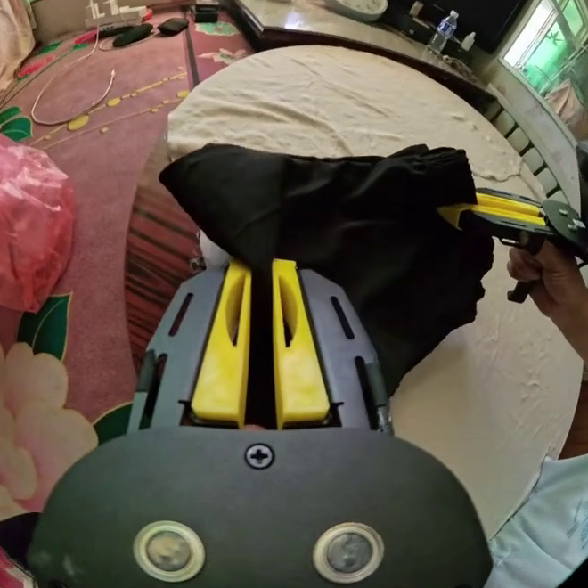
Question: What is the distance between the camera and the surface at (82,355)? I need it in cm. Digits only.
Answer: 30.7

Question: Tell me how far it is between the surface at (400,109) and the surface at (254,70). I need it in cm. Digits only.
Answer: 40.6

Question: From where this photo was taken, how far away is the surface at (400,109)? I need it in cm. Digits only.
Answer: 53.8

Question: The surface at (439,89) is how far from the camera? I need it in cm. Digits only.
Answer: 70.8

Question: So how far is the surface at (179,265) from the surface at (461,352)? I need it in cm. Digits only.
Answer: 46.2

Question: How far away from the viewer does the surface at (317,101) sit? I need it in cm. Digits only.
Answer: 44.8

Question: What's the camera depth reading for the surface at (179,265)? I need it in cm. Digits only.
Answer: 29.1

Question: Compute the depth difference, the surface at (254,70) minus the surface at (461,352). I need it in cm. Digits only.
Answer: 5.7

